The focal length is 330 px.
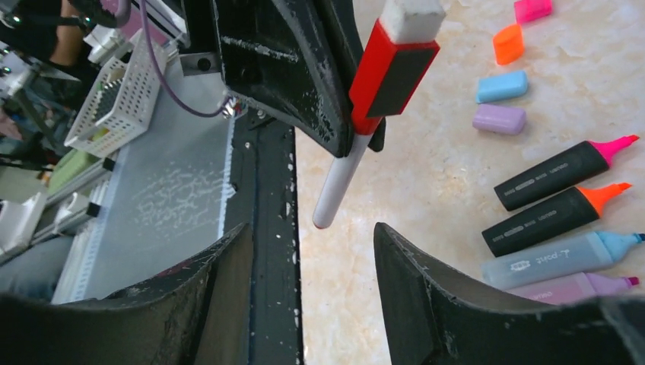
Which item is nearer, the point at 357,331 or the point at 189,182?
the point at 357,331

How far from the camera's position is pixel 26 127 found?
2679 millimetres

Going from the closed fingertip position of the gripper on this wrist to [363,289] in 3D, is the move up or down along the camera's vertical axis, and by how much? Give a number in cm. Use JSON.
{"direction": "down", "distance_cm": 7.8}

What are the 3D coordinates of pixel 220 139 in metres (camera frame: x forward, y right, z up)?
(0.555, -0.173, 0.077)

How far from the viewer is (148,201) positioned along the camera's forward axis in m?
0.599

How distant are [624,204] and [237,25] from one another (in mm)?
277

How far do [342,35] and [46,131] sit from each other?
11.499 feet

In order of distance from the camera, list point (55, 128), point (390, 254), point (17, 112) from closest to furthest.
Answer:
point (390, 254) → point (17, 112) → point (55, 128)

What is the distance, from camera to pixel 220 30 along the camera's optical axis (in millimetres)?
136

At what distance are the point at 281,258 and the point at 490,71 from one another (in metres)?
0.301

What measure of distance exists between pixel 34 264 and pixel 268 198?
2.084 ft

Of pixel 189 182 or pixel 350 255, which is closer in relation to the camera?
pixel 350 255

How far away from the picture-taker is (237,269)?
0.115 m

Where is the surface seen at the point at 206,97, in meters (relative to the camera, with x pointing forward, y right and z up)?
(0.657, -0.233, 0.175)

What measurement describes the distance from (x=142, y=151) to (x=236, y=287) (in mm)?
703

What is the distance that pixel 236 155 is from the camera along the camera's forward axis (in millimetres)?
507

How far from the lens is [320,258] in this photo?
35.1 cm

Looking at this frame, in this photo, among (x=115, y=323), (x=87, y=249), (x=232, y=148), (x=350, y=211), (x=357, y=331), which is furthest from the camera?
(x=87, y=249)

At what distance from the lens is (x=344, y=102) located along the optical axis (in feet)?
0.330

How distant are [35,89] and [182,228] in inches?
146.54

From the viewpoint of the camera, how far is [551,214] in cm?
23.8

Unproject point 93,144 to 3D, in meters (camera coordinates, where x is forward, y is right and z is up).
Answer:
(0.763, -0.538, 0.094)

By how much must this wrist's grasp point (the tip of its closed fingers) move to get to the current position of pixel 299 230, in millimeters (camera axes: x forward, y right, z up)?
(236, -23, -32)

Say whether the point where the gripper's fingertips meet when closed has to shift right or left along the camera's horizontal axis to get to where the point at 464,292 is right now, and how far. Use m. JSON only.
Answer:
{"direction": "right", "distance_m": 0.036}

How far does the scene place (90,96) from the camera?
0.865 m

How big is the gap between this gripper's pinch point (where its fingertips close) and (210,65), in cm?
9.1
